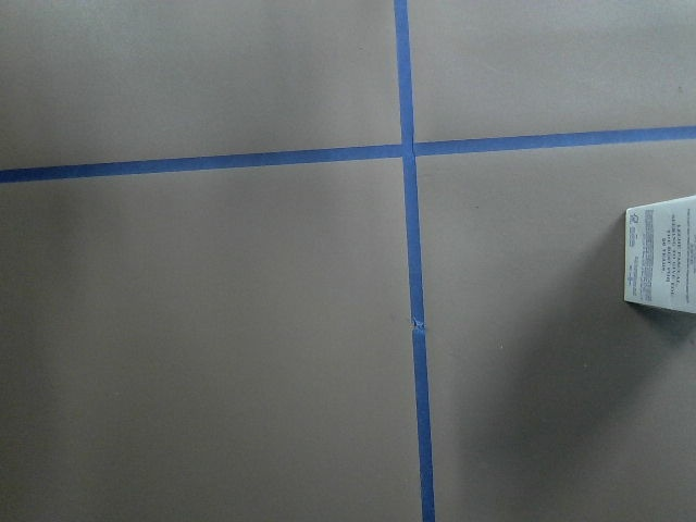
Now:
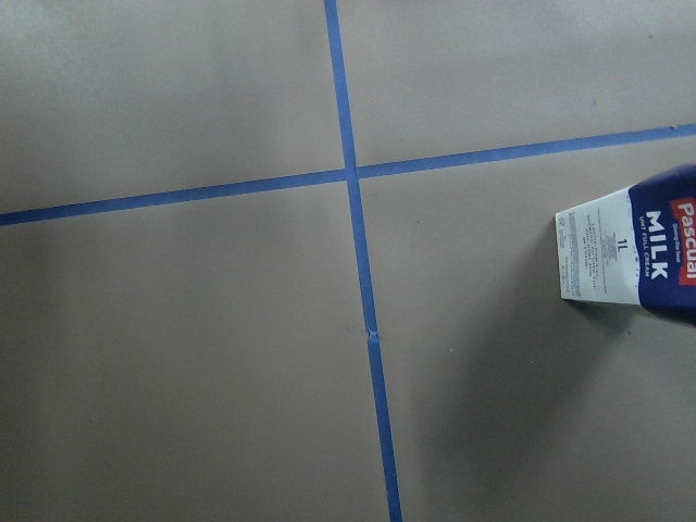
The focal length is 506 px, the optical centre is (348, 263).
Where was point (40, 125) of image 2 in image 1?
[71, 73]
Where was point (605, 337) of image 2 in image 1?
[666, 345]
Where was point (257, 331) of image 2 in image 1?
[295, 313]
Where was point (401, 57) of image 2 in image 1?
[473, 23]
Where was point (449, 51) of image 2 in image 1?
[526, 21]
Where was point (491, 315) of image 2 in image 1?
[546, 313]
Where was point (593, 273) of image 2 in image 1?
[672, 279]
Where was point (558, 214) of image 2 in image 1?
[630, 210]
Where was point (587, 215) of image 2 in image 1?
[672, 215]
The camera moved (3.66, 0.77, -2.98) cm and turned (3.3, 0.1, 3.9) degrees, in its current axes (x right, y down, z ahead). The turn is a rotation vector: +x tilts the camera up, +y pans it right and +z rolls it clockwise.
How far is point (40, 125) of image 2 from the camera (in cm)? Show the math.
In image 1: (71, 73)
Lens distortion: small
Corrected for the turn = (71, 73) rotated by (-3.3, -0.1, -3.9) degrees = (64, 124)
Parallax in x = 64 - 40 = 24 px
Pixels from centre = 64 - 348 = -284 px
Depth = (focal length · move right - pixels from centre · move ahead) / parallax = (506 · 3.66 - (-284) · (-2.98)) / 24 = (1851.96 - 846.32) / 24 = 1005.64 / 24 = 41.9 cm
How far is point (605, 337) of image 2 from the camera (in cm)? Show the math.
In image 1: (666, 345)
Lens distortion: small
Corrected for the turn = (666, 345) rotated by (-3.3, -0.1, -3.9) degrees = (674, 353)
Parallax in x = 674 - 605 = 69 px
Pixels from centre = 674 - 348 = 326 px
Depth = (focal length · move right - pixels from centre · move ahead) / parallax = (506 · 3.66 - 326 · (-2.98)) / 69 = (1851.96 - (-971.48)) / 69 = 2823.44 / 69 = 40.9 cm
